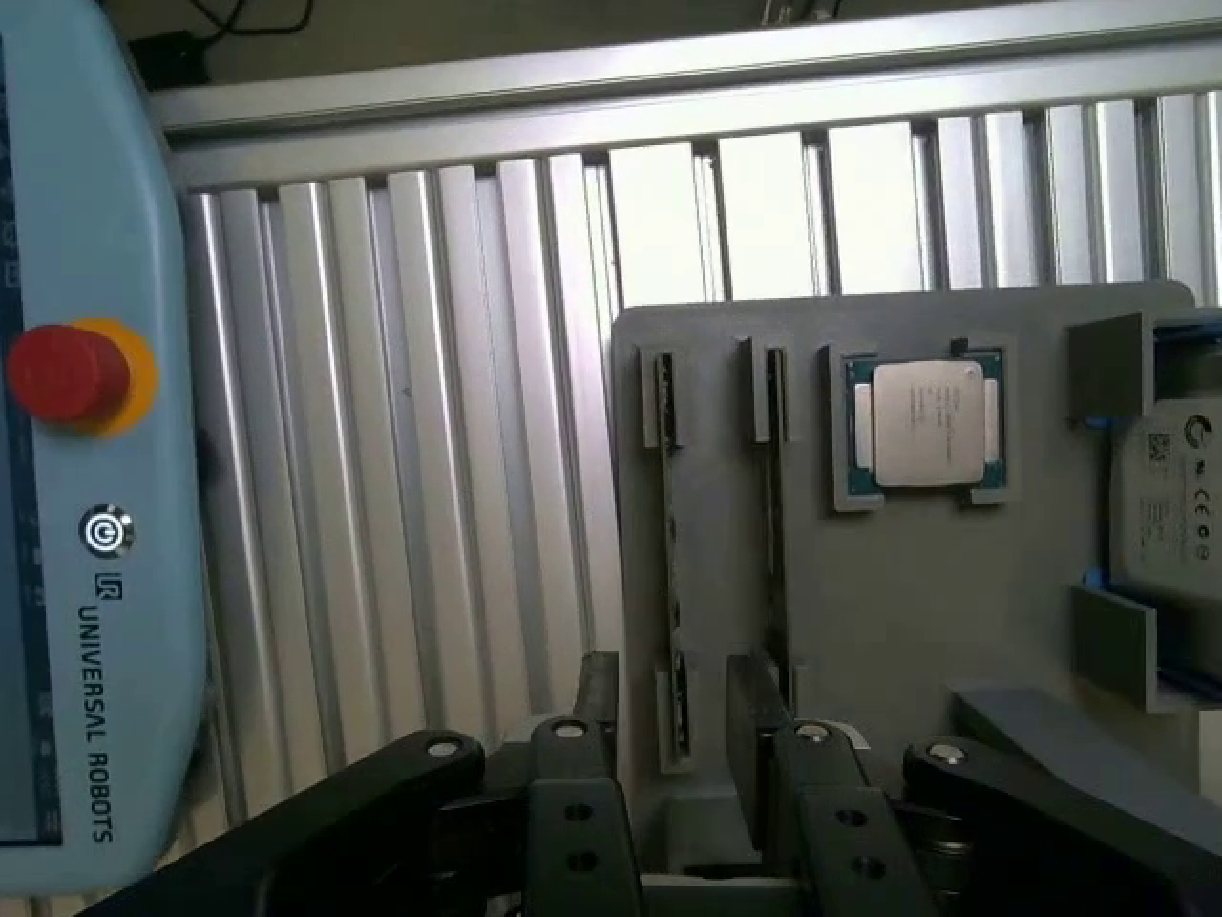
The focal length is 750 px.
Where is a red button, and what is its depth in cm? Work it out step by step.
Pixel: (69, 377)
Endpoints: (67, 325), (67, 423)
Span in the image = 423 − 325 = 98 px
Real span ≈ 2.8 cm
Distance from the camera = focal length × real span ÷ span in the image = 750 × 2.8 ÷ 98 = 21.4 cm
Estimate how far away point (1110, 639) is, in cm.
24.8
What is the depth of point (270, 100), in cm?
26.9
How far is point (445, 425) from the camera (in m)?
0.277
